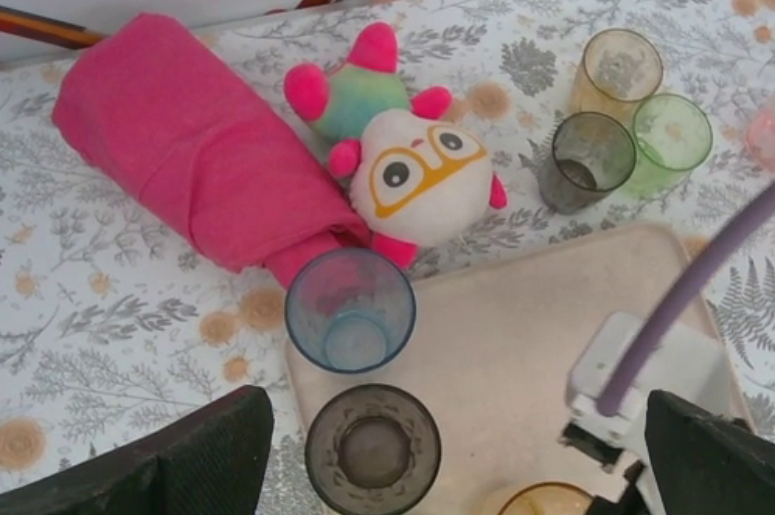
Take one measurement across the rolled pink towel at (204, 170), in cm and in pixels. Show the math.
True span ≈ 12.7 cm
Endpoints: (160, 220), (265, 103)
Apparent span = √((265 - 160)² + (220 - 103)²) = 157 px
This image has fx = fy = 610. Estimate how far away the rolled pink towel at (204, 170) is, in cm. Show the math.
Depth = focal length × true span / apparent span = 610 × 12.7 / 157 = 49.3 cm
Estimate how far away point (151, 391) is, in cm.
49.8
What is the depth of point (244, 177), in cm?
46.9
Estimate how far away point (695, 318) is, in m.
0.57
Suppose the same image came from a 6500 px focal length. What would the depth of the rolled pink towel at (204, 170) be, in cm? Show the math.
Depth = focal length × true span / apparent span = 6500 × 12.7 / 157 = 525.8 cm
